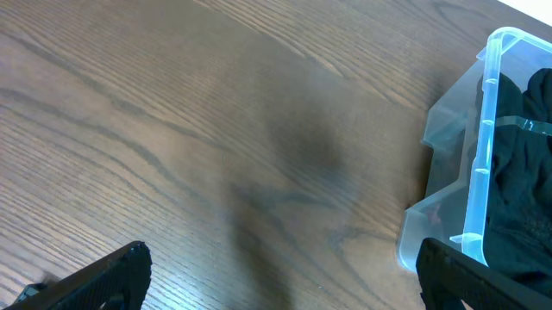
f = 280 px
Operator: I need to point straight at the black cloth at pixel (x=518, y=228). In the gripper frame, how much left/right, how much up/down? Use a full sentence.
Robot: It's 19.7 cm right and 8.1 cm down in the gripper's frame.
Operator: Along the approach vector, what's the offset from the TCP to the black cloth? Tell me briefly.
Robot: About 10.7 cm along the axis.
